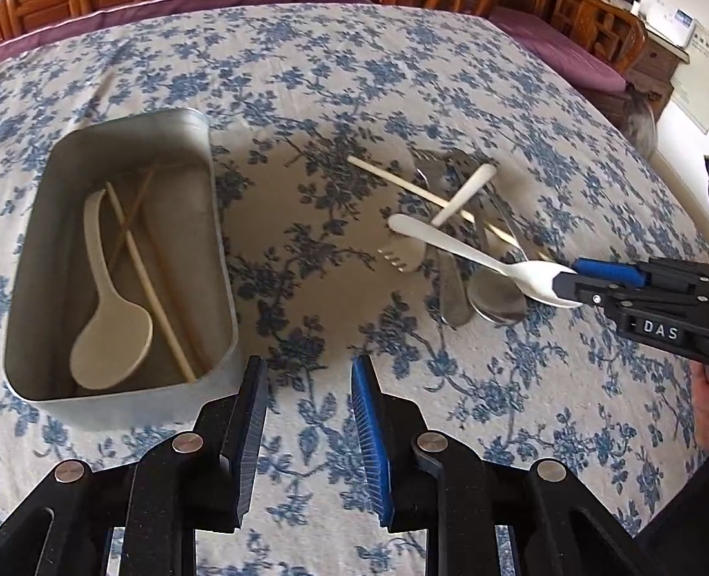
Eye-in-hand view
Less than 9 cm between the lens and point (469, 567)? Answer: yep
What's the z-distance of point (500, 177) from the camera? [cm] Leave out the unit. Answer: 34.0
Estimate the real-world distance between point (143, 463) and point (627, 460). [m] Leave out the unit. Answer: 0.285
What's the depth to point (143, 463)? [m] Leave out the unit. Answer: 0.068
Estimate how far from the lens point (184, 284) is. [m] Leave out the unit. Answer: 0.231
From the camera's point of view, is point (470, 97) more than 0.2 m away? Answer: yep
